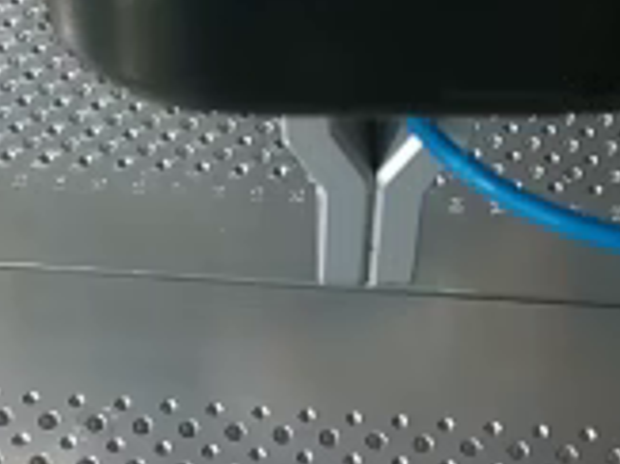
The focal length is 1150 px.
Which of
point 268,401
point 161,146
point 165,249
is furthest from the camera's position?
point 161,146

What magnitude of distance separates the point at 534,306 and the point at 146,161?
0.676ft

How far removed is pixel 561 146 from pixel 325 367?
0.186 metres

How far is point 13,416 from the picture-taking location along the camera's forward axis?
1.617 feet

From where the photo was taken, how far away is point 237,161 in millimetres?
590

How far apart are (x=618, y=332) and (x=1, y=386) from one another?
27.7 centimetres

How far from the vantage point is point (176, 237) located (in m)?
0.556

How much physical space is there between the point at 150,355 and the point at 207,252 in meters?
0.062

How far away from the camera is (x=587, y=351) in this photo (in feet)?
1.723

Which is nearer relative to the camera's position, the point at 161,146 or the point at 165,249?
the point at 165,249

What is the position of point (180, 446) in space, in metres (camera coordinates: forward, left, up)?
(0.487, 0.054, -0.090)

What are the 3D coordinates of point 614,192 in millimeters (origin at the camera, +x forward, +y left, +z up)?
(586, -153, 20)

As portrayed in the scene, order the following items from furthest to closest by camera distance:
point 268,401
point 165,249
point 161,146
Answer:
point 161,146, point 165,249, point 268,401

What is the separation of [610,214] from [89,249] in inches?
10.09

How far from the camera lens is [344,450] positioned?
0.488m

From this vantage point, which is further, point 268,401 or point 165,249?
point 165,249

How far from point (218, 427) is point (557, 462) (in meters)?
0.143

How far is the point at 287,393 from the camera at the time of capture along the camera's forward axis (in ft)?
1.658

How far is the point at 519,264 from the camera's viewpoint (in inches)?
21.84

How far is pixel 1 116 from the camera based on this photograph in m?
0.604

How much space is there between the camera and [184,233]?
1.833 feet

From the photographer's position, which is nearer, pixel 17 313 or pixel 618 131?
pixel 17 313

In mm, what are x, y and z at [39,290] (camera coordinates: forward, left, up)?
(534, 125, -27)
